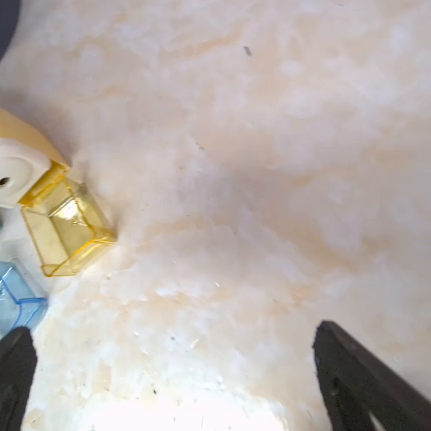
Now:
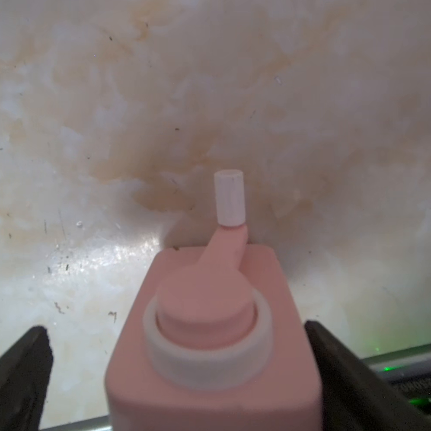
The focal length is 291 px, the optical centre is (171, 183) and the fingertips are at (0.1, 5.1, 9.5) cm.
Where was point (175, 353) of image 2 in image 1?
out of view
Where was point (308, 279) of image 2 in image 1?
out of view
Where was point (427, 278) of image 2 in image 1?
out of view
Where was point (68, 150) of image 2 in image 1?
[233, 366]
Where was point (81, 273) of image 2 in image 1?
out of view
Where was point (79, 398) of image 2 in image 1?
out of view
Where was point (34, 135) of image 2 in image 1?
[212, 348]
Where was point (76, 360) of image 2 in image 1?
out of view
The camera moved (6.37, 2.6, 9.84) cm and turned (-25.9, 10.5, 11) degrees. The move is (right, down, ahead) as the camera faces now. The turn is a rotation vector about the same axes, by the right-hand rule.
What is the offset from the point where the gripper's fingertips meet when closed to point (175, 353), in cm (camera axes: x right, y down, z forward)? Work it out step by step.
Same point in image 1: out of view, so can't triangulate
Depth: about 6.4 cm
Right of the camera: about 0.1 cm
Down from the camera: about 3.5 cm
Offset = (right, down, depth) - fingertips = (0.1, 3.5, 6.4) - (0.1, 5.1, 9.5) = (0.0, -1.6, -3.1) cm
Between the fingers? no
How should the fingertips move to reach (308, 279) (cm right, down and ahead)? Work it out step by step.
Same point in image 1: out of view, so can't triangulate
Depth: about 14.6 cm
Right of the camera: about 6.9 cm
Down from the camera: about 4.5 cm
Offset = (right, down, depth) - fingertips = (6.9, 4.5, 14.6) - (0.1, 5.1, 9.5) = (6.8, -0.6, 5.1) cm
Between the fingers? no
